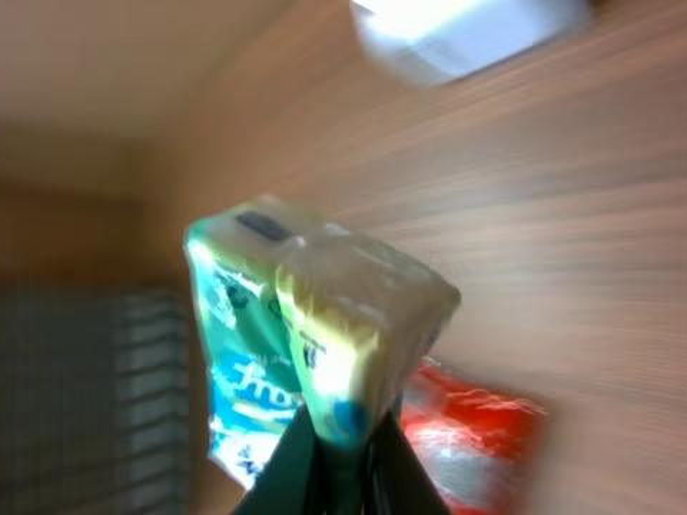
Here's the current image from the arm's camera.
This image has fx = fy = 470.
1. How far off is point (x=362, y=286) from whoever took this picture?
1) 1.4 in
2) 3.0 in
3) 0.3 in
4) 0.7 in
2) 3.0 in
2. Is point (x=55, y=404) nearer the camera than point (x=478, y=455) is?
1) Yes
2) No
2) No
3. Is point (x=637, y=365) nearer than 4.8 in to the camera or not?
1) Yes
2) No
2) No
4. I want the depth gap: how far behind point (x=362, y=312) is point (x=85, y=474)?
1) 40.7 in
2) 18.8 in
2) 18.8 in
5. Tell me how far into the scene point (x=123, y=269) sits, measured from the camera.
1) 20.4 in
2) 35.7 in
2) 35.7 in
